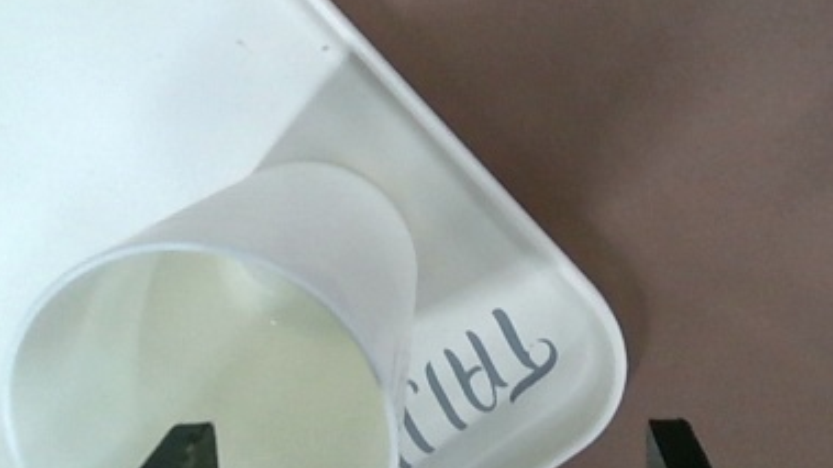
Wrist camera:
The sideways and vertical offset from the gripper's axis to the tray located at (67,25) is 99 mm left and 81 mm up.
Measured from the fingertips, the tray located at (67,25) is 146 mm away.
